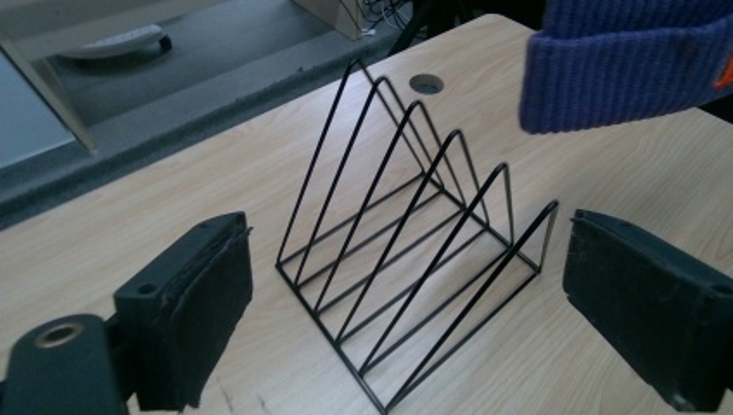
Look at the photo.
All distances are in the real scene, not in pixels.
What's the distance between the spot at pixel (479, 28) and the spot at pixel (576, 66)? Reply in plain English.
Best guess: 47.9 centimetres.

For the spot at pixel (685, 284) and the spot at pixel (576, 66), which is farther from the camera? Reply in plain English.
Looks like the spot at pixel (576, 66).

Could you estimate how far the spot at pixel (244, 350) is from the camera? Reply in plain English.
I'd say 30.6 centimetres.

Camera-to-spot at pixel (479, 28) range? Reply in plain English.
The depth is 62.3 centimetres.

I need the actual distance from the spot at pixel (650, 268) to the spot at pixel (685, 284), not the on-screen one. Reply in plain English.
My estimate is 0.7 centimetres.

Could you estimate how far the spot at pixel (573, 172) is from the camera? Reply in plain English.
Depth: 42.8 centimetres.

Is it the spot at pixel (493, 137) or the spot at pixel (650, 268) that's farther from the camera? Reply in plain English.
It would be the spot at pixel (493, 137).

